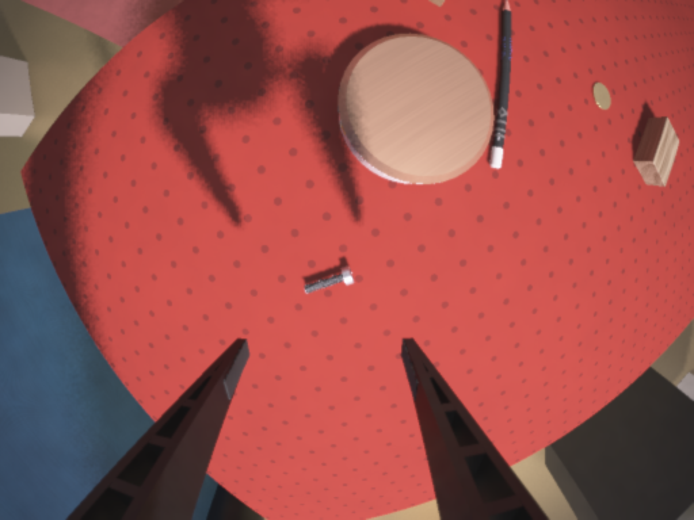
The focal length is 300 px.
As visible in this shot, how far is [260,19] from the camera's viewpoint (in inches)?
5.78

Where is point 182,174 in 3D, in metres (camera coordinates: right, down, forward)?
(-0.109, -0.057, 0.173)

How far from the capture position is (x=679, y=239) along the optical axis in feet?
0.622

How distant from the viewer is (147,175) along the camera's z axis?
172 mm

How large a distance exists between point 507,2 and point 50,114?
4.935 ft

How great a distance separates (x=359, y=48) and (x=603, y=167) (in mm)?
210

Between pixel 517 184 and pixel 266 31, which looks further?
pixel 517 184

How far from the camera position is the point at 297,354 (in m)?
0.207

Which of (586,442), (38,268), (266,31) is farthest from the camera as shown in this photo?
(586,442)

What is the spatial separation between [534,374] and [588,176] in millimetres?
176

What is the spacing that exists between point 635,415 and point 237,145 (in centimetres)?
185.5

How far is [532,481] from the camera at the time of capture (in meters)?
1.263

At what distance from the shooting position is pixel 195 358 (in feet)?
0.684

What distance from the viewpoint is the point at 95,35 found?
625 mm

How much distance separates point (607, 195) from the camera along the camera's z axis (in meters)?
0.179

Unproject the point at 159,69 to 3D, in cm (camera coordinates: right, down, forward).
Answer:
(-13.2, -13.4, 15.2)

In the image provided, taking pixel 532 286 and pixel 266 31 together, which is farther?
pixel 532 286
